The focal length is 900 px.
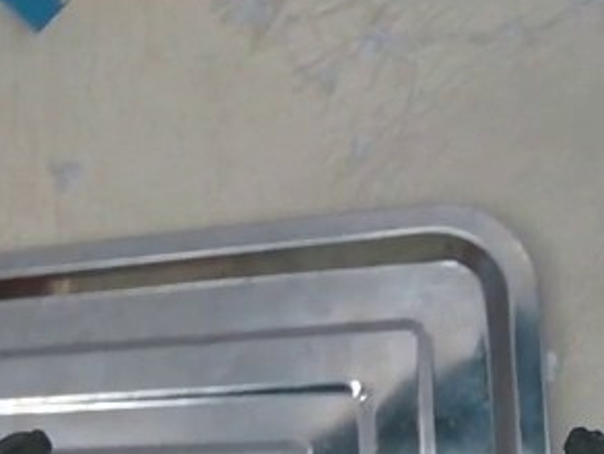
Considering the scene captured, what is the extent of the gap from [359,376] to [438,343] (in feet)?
0.104

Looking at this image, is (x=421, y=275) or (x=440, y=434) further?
(x=421, y=275)

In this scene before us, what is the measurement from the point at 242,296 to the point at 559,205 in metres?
0.127

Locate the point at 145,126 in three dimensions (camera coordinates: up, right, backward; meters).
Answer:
(0.043, -0.069, -0.405)

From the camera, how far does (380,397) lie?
328 mm

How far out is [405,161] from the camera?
14.23 inches

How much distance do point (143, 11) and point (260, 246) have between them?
0.141 metres

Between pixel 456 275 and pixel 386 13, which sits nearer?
pixel 456 275

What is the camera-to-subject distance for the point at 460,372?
1.060 ft

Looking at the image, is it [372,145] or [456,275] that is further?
[372,145]

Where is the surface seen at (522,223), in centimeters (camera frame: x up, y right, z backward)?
(0.1, 8.3, -33.8)

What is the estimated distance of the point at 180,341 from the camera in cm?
36.0

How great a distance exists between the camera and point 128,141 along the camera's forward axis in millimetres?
405

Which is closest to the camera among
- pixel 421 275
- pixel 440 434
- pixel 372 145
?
pixel 440 434

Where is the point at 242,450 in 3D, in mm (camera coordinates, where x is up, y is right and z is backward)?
(-86, -23, -336)

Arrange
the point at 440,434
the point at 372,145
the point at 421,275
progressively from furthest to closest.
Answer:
the point at 372,145 > the point at 421,275 > the point at 440,434

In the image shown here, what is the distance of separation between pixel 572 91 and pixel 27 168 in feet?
0.783

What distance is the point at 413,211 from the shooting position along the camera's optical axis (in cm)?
34.2

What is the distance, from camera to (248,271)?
1.185 feet

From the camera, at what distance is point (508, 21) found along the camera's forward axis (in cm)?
37.2

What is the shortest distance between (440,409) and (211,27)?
20.1 centimetres

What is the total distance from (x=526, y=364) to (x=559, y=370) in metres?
0.013

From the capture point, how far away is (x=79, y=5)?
442 mm
